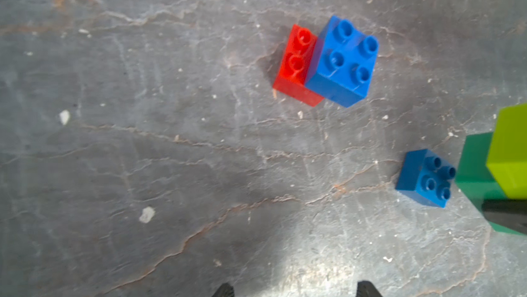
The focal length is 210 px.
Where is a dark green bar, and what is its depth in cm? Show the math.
Pixel: (474, 175)
Endpoints: (469, 135), (483, 200)
Apparent size = √((483 - 469)² + (200 - 135)²) = 66 px
Real size ≈ 3.9 cm
Distance from the camera = focal length · real size / apparent size = 210 · 3.9 / 66 = 12.4 cm
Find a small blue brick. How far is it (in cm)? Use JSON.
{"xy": [425, 178], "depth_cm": 15.5}
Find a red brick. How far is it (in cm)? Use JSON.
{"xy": [295, 62], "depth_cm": 12.3}
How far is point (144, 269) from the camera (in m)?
0.12
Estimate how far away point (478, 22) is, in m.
0.20
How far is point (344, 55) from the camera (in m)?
0.11
